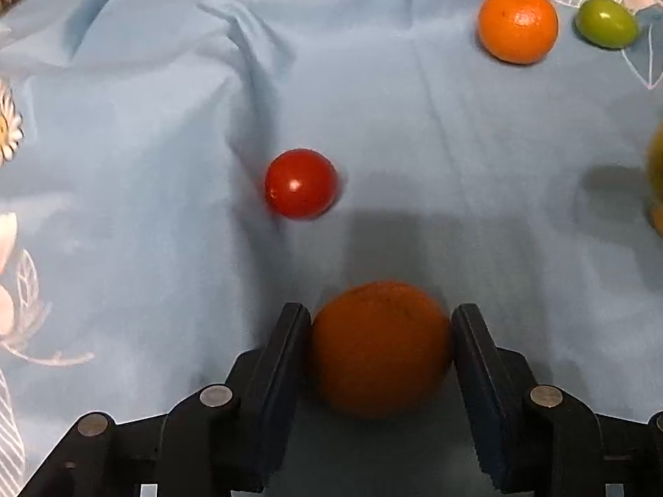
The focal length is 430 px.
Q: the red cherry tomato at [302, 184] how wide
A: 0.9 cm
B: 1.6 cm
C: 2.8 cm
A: C: 2.8 cm
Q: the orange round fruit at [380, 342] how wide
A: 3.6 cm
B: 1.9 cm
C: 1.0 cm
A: A: 3.6 cm
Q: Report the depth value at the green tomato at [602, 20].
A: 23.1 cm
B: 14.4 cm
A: A: 23.1 cm
